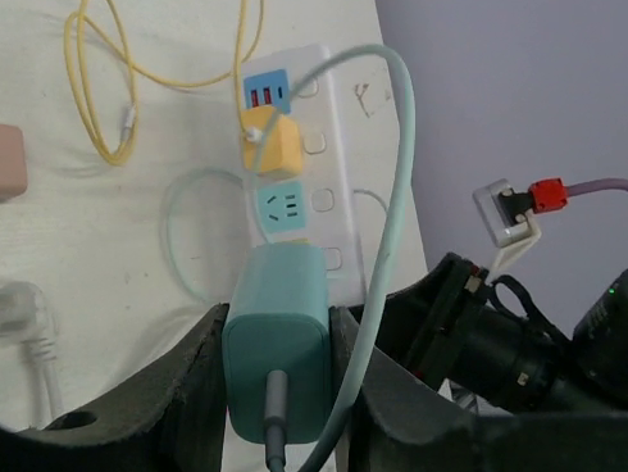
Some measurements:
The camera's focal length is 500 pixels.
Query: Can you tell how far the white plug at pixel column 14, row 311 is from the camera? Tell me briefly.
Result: Approximately 289 mm.
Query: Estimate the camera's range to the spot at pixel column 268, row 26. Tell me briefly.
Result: Around 514 mm.
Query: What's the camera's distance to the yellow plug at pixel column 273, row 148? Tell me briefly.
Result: Somewhere near 339 mm.
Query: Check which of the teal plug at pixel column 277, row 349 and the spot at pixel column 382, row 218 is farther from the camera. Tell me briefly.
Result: The spot at pixel column 382, row 218.
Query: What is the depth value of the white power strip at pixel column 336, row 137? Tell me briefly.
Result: About 343 mm.
